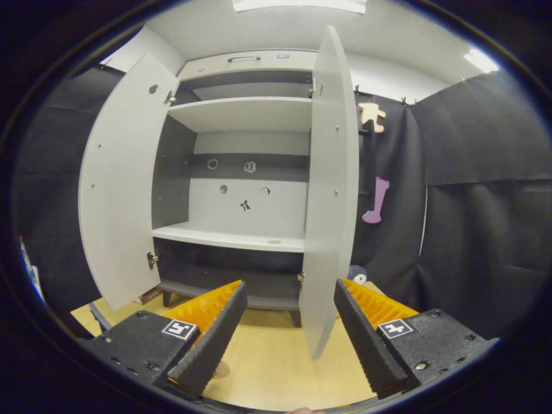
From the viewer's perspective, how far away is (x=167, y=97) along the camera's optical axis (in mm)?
411

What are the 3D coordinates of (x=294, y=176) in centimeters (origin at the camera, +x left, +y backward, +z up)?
(-7.2, -73.2, 14.1)

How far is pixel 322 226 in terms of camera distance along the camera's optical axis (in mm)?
298

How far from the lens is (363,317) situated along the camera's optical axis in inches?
3.18

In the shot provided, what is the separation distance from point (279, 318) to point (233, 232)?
441 mm

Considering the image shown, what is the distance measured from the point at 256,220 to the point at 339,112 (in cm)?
60.8

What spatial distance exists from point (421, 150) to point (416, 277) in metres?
0.908

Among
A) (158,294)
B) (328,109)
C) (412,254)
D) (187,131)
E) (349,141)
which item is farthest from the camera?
(412,254)

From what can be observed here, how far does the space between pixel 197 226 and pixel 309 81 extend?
0.758 metres

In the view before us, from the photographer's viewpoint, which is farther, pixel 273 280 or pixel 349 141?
pixel 273 280

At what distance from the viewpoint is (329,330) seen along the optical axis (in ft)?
0.673

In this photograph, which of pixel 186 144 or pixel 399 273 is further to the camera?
pixel 399 273

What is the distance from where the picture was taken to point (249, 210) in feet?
2.481

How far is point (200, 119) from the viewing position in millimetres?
553

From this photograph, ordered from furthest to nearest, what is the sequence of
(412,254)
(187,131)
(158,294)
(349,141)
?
(412,254), (187,131), (158,294), (349,141)

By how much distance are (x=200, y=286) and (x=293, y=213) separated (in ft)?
1.584

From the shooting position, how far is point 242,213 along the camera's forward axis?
75.9 cm

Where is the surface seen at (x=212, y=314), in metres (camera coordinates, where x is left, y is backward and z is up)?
(0.042, -0.094, -0.077)

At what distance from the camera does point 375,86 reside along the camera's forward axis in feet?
3.125

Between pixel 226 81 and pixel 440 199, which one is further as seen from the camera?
pixel 440 199

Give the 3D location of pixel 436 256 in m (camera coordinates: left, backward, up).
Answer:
(-0.881, -0.691, -0.308)

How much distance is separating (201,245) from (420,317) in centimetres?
84.8

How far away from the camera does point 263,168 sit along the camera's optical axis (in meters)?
0.737
